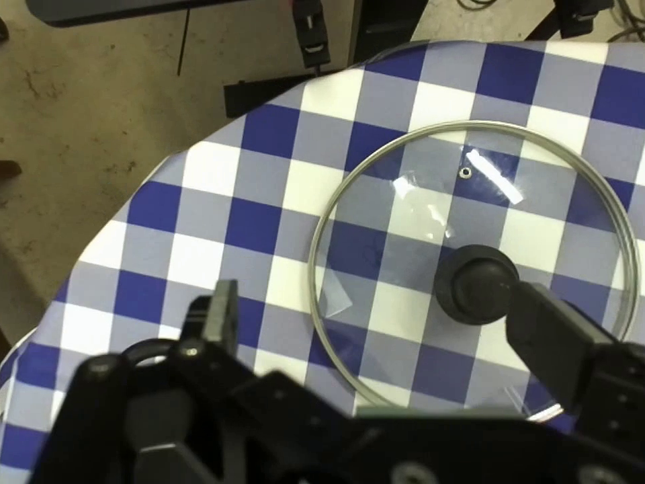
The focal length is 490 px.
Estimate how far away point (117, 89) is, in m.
1.205
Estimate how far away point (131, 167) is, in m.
1.213
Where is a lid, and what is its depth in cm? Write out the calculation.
Pixel: (473, 210)
Edge pixels: (310, 255), (638, 279)
Apparent size = sqrt((638 - 310)^2 + (279 - 255)^2) = 329 px
Actual size ≈ 25.6 cm
Distance = focal length * actual size / apparent size = 490 * 25.6 / 329 = 38.1 cm
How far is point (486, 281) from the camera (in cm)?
35.4
